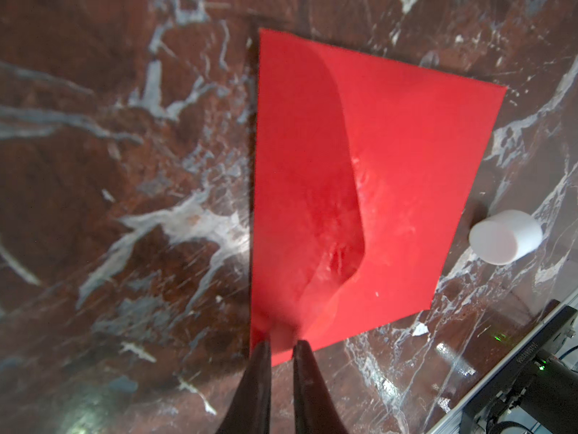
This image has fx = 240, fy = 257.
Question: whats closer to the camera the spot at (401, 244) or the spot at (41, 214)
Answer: spot at (41, 214)

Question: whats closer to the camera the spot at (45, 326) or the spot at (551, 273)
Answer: spot at (45, 326)

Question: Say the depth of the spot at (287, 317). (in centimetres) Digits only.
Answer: 9.6

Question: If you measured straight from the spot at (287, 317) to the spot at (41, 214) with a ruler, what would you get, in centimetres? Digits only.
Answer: 7.9

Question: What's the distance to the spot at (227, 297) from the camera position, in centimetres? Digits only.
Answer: 8.2

